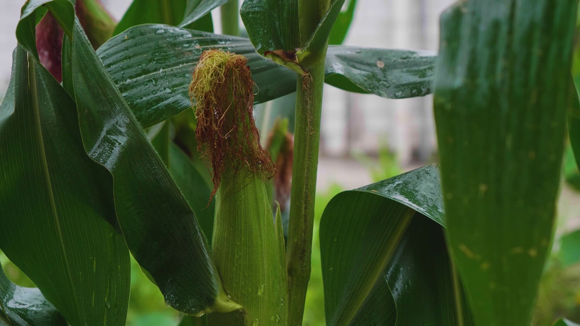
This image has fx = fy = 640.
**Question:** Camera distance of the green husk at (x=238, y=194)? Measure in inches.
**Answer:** The depth is 19.6 inches.

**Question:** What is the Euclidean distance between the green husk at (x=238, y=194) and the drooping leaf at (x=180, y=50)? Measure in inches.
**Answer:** Close to 5.7 inches.

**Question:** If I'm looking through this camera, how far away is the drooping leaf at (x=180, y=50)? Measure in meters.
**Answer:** About 0.555 meters.

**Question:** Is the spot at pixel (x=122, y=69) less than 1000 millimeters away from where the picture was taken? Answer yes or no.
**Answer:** Yes.

